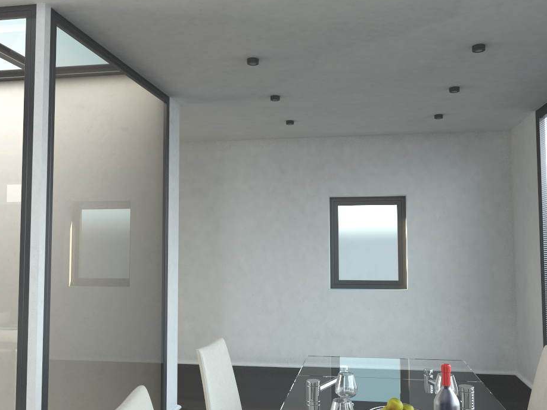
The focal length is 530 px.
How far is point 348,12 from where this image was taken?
2.90 m

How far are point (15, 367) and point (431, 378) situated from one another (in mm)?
2122

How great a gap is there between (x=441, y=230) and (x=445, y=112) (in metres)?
1.50

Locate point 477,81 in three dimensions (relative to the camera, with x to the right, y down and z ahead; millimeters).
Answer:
(1603, -966, 4144)

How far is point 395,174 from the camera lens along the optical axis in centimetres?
611

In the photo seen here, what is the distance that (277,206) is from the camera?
20.7 feet

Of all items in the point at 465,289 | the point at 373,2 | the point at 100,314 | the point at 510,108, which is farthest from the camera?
the point at 465,289

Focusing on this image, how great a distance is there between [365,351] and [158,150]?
3.37m

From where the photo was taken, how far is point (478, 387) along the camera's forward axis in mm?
2548

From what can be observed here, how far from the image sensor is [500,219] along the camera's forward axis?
5884 millimetres

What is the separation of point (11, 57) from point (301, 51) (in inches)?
67.9

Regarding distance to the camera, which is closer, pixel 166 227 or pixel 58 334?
pixel 58 334

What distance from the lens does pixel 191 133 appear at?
6077 millimetres

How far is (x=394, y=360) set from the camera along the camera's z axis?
3.13 m

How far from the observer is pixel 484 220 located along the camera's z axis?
5.91 metres

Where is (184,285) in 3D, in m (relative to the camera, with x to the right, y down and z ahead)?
(-1.09, 0.98, 6.45)

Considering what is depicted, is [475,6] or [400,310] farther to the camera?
[400,310]

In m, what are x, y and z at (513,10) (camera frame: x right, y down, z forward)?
(1.31, -1.06, 2.88)

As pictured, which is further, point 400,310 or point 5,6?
point 400,310

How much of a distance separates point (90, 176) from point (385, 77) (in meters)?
2.27

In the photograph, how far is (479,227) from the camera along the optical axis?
5915 mm

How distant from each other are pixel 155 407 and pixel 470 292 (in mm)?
3633

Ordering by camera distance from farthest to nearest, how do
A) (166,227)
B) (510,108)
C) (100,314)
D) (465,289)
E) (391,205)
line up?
1. (391,205)
2. (465,289)
3. (510,108)
4. (166,227)
5. (100,314)
